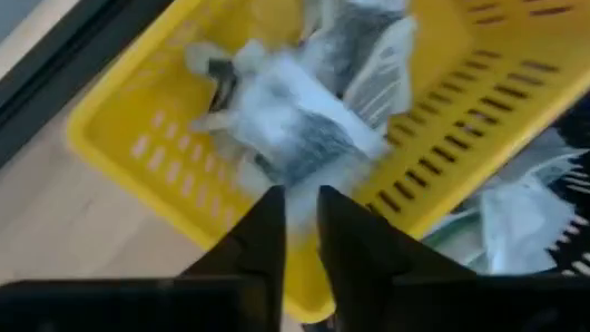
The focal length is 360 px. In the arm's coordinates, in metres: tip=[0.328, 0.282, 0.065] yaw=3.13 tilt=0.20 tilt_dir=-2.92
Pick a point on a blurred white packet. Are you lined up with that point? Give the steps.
Blurred white packet: at (289, 132)
Where the gripper would land: (287, 179)
Error right in the image ≈ 0.001 m
Error up in the image ≈ 0.016 m
Image right, in the arm's axes = (cos(yaw), sin(yaw)) = (cos(3.13), sin(3.13)) = (-1.000, 0.012)
Image up, in the arm's axes = (-sin(yaw), cos(yaw)) = (-0.012, -1.000)
Move = error right × image right + error up × image up = 0.001 × (-1.000, 0.012) + 0.016 × (-0.012, -1.000) = (-0.001, -0.016) m
Goal = tip + move = (0.328, 0.282) + (-0.001, -0.016) = (0.327, 0.266) m
Distance to move = √((-0.001)² + (-0.016)²) = 0.016 m
Lined up (within 0.02 m)? 0.016 < 0.02, so yes
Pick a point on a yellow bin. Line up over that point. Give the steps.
Yellow bin: at (163, 143)
Where the gripper would land: (287, 179)
Error right in the image ≈ -0.041 m
Error up in the image ≈ 0.008 m
Image right, in the arm's axes = (cos(yaw), sin(yaw)) = (cos(3.13), sin(3.13)) = (-1.000, 0.012)
Image up, in the arm's axes = (-sin(yaw), cos(yaw)) = (-0.012, -1.000)
Move = error right × image right + error up × image up = -0.041 × (-1.000, 0.012) + 0.008 × (-0.012, -1.000) = (0.041, -0.008) m
Goal = tip + move = (0.328, 0.282) + (0.041, -0.008) = (0.369, 0.274) m
Distance to move = √(0.041² + (-0.008)²) = 0.042 m
Lined up to begin with (within 0.02 m)? 0.042 ≥ 0.02, so no
